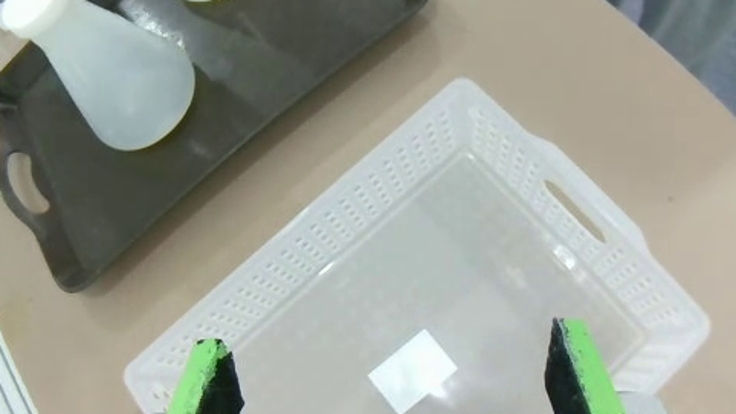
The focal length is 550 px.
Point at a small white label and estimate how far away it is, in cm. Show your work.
Location: (417, 370)
Opposite edges: (384, 396), (442, 350)
Size in pixels = √((442 - 384)² + (396 - 350)²) = 74 px
Actual size ≈ 5.0 cm
Depth = focal length × actual size / size in pixels = 550 × 5.0 / 74 = 37.2 cm
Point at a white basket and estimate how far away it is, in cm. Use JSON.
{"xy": [458, 168], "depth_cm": 39.6}
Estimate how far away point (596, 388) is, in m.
0.106
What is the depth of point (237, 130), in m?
0.432
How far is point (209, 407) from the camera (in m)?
0.118
